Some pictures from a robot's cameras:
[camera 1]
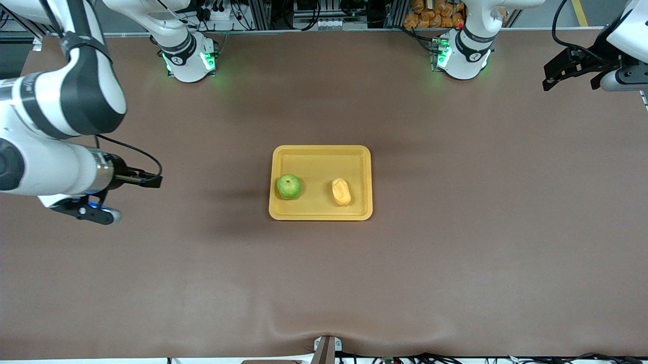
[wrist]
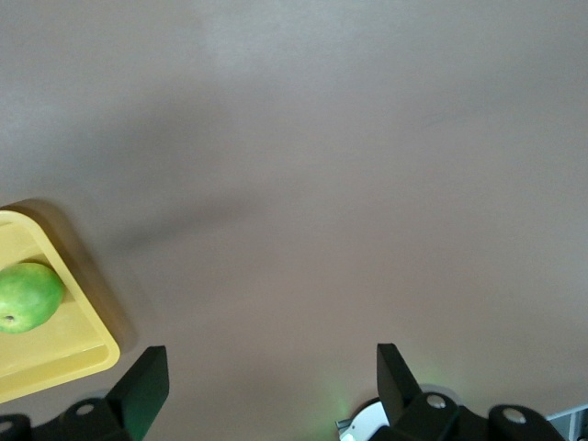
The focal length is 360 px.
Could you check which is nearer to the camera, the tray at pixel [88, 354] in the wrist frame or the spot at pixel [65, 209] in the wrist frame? spot at pixel [65, 209] in the wrist frame
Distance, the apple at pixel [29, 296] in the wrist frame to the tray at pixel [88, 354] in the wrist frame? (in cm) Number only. 15.5
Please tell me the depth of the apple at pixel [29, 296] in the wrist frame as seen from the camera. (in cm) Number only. 41.5
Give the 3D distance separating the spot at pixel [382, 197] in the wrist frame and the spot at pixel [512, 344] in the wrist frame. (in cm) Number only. 43.5
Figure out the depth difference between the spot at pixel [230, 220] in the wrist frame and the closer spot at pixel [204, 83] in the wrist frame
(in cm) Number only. 7.4
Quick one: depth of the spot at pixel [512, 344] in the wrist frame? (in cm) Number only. 67.5
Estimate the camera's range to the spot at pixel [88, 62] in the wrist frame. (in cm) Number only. 38.0
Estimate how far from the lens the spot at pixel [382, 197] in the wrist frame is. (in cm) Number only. 50.1
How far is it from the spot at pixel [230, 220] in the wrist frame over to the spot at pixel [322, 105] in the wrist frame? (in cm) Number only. 19.1
